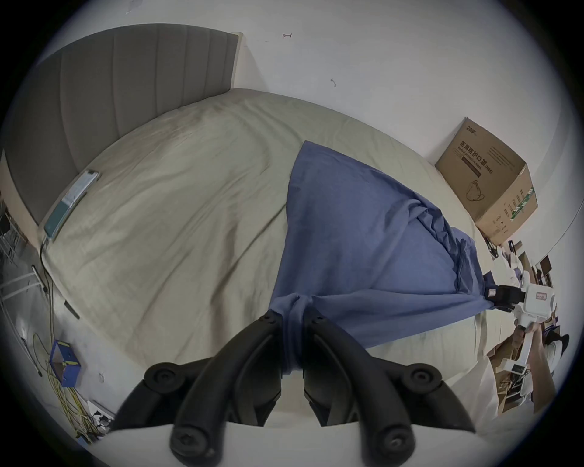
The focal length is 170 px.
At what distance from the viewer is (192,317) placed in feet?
0.43

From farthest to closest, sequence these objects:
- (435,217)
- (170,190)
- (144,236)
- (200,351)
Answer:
1. (435,217)
2. (170,190)
3. (144,236)
4. (200,351)

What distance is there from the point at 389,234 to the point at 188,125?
20.58 inches

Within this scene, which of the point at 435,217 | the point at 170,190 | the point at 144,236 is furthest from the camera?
the point at 435,217

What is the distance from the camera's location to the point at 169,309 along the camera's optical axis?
12.7cm

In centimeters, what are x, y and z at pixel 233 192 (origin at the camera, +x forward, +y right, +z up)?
(23.3, -8.4, 6.0)

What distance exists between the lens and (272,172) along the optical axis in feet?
0.93

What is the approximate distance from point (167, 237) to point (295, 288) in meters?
0.16

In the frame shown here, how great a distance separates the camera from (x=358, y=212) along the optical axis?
0.846 ft

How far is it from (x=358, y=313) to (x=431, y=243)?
0.27 metres

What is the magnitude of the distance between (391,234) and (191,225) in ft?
0.96

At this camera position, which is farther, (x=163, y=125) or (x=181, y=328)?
(x=163, y=125)

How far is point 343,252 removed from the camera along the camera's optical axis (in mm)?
206

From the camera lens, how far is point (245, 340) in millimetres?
68

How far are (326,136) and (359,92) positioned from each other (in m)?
0.66

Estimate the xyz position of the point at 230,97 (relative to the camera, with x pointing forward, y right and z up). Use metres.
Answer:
(0.587, -0.277, 0.617)

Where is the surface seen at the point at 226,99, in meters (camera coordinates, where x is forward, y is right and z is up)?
(0.553, -0.277, 0.571)

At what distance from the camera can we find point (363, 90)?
719 millimetres

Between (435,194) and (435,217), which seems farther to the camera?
(435,194)

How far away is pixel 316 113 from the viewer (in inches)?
25.31

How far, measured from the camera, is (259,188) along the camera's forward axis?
252mm

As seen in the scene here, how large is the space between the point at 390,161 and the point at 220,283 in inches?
24.39

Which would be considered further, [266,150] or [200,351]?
[266,150]
